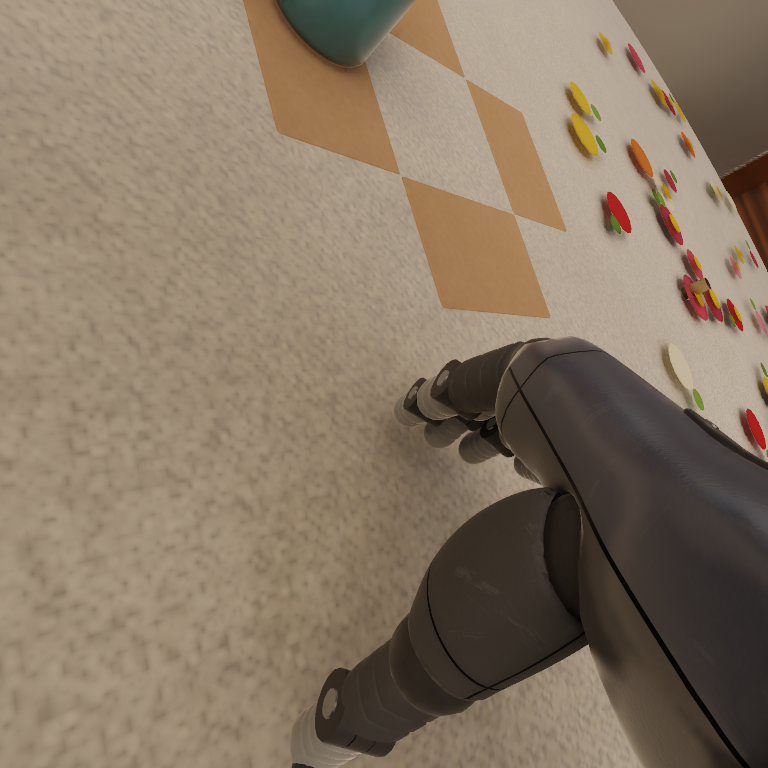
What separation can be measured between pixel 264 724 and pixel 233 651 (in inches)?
0.97

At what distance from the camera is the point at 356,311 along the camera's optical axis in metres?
0.263

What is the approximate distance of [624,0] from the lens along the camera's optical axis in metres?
2.060

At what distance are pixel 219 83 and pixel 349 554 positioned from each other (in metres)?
0.222

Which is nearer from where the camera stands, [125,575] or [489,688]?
[489,688]

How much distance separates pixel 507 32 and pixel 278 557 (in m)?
0.600

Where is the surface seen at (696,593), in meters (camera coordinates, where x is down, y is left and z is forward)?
(0.027, -0.040, 0.068)

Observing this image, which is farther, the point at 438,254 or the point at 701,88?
the point at 701,88

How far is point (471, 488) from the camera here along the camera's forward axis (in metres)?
0.276

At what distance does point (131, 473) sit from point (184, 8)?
22.4 cm

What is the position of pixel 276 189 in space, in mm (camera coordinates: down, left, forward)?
(-92, 51, 255)

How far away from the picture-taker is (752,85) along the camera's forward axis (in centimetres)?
178.4

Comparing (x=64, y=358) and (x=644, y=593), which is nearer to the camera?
(x=644, y=593)

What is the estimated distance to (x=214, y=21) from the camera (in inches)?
10.47

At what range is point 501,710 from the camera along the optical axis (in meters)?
0.238

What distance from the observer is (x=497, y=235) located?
0.390 m

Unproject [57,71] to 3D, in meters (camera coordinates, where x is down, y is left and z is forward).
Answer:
(-0.115, 0.121, 0.199)

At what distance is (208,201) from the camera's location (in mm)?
225

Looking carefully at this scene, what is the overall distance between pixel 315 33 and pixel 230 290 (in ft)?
0.591

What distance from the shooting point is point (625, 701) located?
75 mm

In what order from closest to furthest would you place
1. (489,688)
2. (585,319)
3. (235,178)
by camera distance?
(489,688) < (235,178) < (585,319)

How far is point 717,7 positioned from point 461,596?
2469 millimetres

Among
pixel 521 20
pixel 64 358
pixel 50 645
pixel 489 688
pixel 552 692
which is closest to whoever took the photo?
pixel 489 688
